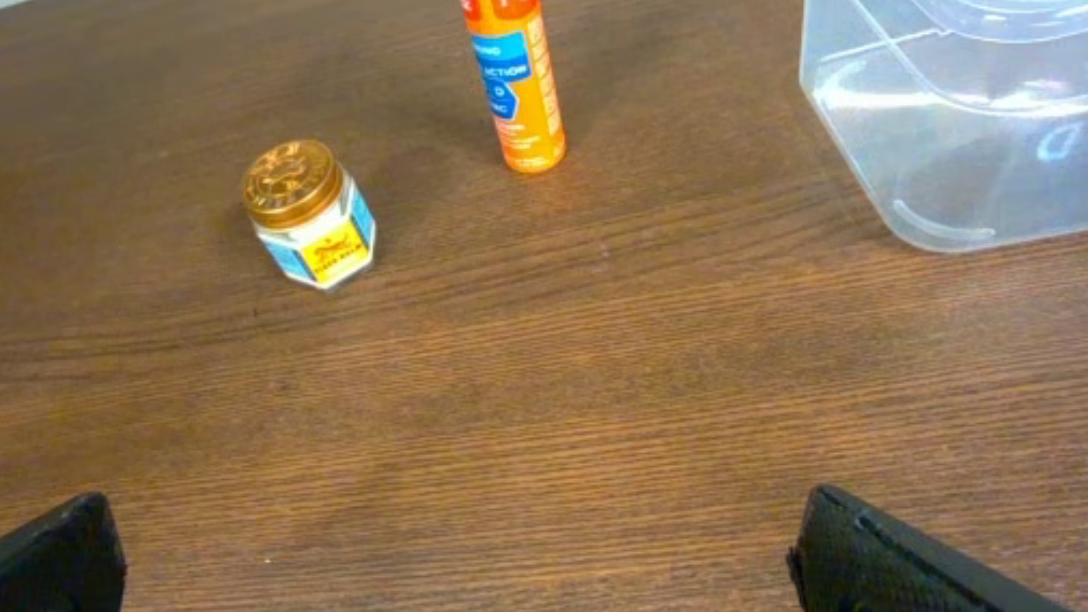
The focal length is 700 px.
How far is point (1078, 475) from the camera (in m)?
0.183
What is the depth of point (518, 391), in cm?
24.2
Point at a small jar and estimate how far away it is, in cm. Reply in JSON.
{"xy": [307, 216], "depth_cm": 26.3}
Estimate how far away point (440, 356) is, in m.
0.260
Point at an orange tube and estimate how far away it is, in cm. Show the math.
Pixel: (507, 44)
Endpoints: (470, 36), (541, 18)
Apparent span = √((541 − 470)² + (36 − 18)²) = 73 px
True span ≈ 2.7 cm
Depth = focal length × true span / apparent span = 700 × 2.7 / 73 = 25.9 cm
